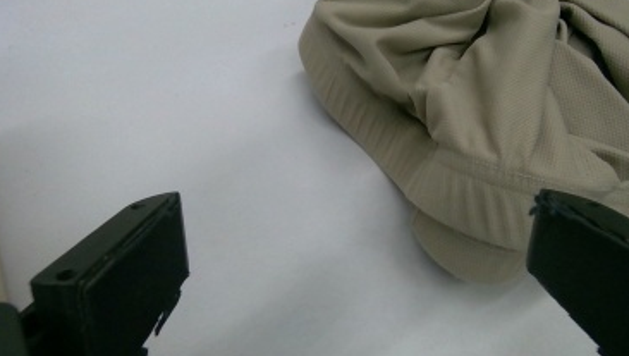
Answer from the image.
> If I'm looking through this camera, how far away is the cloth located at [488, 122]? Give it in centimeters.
12.5cm
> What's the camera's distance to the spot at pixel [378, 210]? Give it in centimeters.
17.3cm
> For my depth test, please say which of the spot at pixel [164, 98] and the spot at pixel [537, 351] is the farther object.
the spot at pixel [164, 98]
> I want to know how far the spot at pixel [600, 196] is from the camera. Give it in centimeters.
12.1cm
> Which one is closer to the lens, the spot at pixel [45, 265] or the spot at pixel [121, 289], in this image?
the spot at pixel [121, 289]
